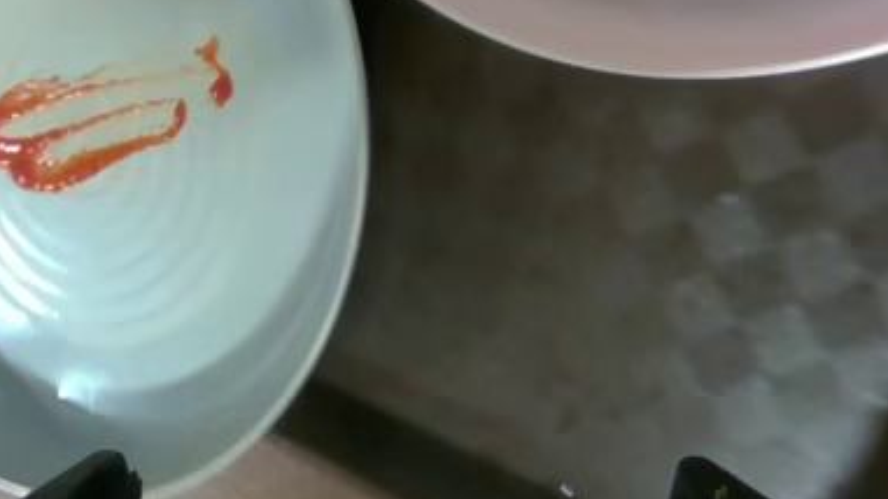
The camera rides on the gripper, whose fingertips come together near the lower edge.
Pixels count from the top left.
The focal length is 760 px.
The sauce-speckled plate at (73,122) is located 15.2 cm from the end effector's fingertips.
